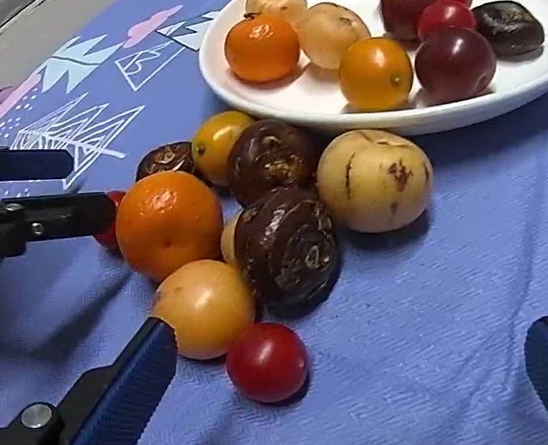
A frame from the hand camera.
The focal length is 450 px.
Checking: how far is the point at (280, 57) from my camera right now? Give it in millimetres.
roughly 248 millimetres

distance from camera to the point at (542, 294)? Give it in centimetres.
roughly 13.6 centimetres

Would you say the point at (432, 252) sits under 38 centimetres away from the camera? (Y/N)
Y

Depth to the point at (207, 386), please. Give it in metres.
roughly 0.161 metres

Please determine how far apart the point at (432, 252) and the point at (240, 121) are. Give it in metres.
roughly 0.108 metres

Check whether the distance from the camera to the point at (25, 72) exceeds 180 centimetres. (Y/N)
N

